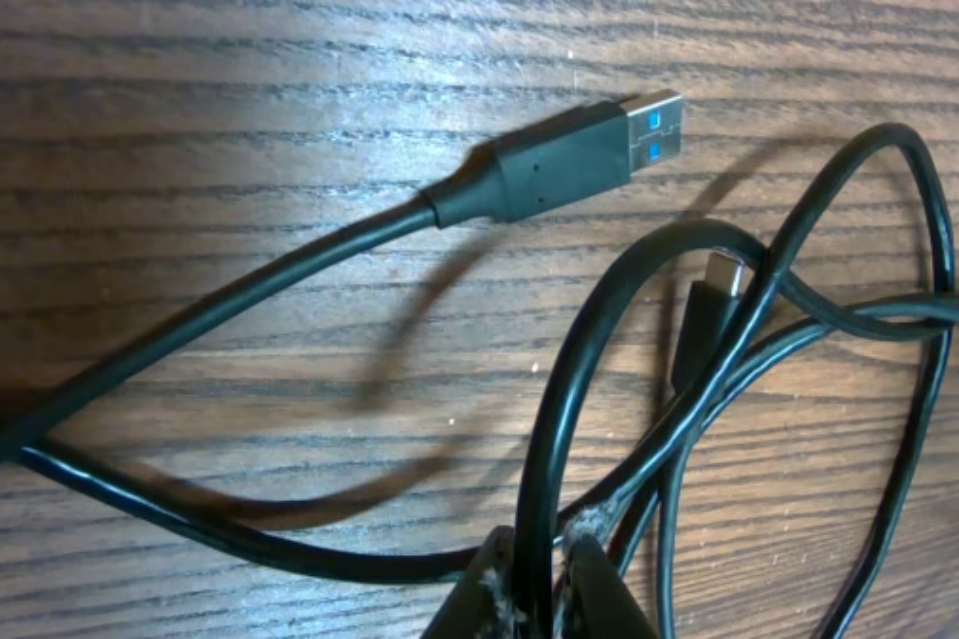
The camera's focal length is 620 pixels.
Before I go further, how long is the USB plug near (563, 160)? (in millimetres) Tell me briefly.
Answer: The true length of the USB plug near (563, 160), not its pixel size, is 48 mm.
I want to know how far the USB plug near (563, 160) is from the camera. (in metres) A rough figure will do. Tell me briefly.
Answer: Measured from the camera, the USB plug near (563, 160) is 0.10 m away.
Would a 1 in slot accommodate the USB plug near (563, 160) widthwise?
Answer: yes
